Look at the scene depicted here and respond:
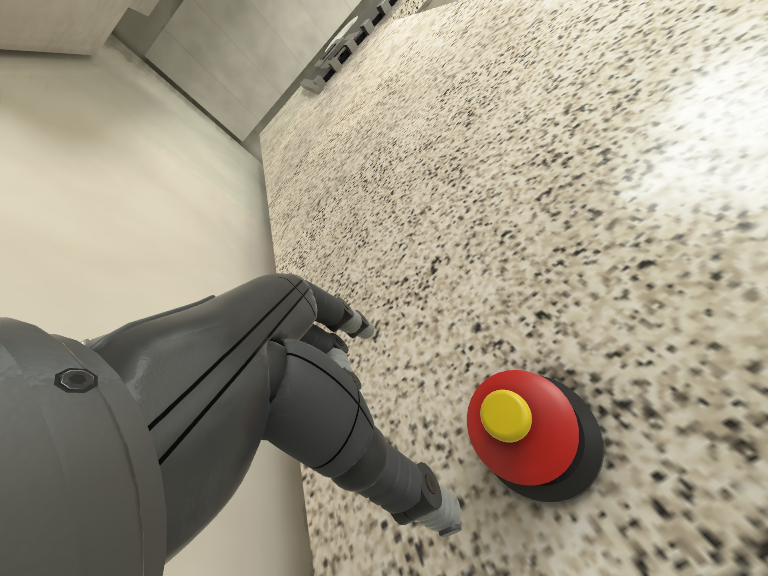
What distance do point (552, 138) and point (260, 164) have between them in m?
2.229

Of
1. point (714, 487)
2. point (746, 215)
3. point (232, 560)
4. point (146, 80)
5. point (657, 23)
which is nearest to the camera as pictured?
point (714, 487)

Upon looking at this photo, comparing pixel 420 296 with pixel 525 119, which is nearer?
pixel 420 296

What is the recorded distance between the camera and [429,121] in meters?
0.544

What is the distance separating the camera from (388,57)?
3.035 ft

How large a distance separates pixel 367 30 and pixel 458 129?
1.164m

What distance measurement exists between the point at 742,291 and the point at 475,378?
0.578ft

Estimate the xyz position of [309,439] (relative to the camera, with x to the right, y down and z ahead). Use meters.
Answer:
(-0.018, 0.037, 0.073)

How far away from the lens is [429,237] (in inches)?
15.13

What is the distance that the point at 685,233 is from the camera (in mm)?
214

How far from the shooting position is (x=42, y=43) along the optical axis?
2.718ft

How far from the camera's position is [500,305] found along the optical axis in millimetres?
275

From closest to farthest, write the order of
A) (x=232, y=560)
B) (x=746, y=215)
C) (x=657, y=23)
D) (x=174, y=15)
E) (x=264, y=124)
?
(x=746, y=215) → (x=657, y=23) → (x=232, y=560) → (x=174, y=15) → (x=264, y=124)

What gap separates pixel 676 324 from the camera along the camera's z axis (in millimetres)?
192

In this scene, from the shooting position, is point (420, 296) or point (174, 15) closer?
point (420, 296)

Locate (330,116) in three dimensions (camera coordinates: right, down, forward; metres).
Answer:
(-0.182, -0.585, 1.009)

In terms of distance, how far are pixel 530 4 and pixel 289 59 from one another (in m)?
1.830

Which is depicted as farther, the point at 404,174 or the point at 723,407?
the point at 404,174

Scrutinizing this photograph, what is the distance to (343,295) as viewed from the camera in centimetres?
43.9

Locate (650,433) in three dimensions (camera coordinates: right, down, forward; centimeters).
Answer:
(15.8, 8.6, 17.5)

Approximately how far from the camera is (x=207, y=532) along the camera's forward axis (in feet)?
1.212

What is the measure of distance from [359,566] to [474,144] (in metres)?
0.492

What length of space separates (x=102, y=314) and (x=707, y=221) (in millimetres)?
723
